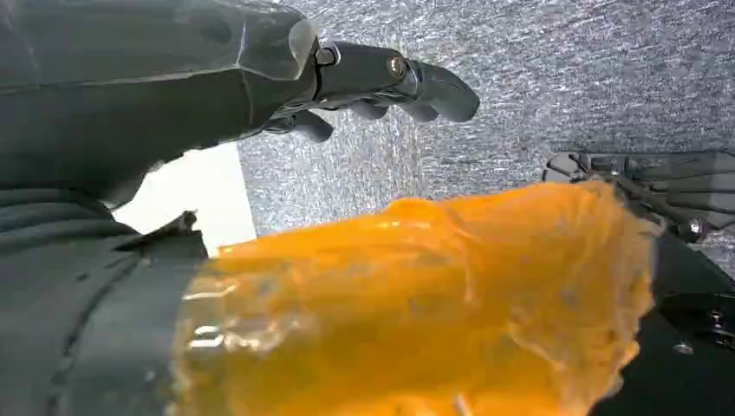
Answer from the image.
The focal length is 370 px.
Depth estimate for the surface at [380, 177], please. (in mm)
800 millimetres.
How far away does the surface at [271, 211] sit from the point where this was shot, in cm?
Estimated at 116.8 centimetres.
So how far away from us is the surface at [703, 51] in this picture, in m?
Maybe 0.403 metres.
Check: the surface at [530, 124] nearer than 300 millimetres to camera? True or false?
False.
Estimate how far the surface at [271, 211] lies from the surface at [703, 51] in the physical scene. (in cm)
Close to 104.1 centimetres.
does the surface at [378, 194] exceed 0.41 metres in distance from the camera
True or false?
True.
